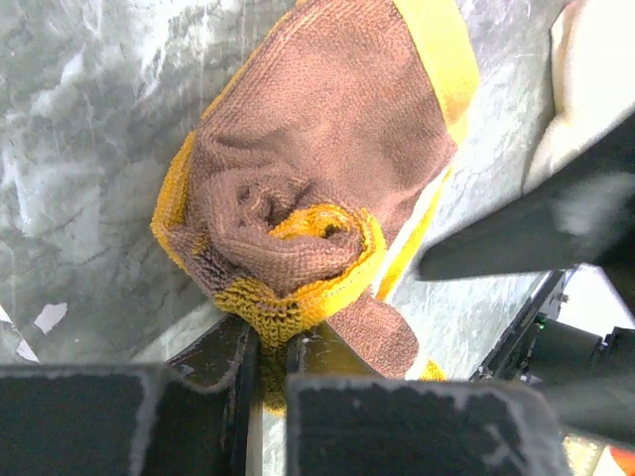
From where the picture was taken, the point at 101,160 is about 11.5 cm away.
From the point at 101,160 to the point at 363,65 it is 9.1 cm.
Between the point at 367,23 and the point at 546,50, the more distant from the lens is the point at 546,50.
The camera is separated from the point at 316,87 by 14.6 cm.
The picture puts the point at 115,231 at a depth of 12.2 cm.
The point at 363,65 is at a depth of 14.9 cm.
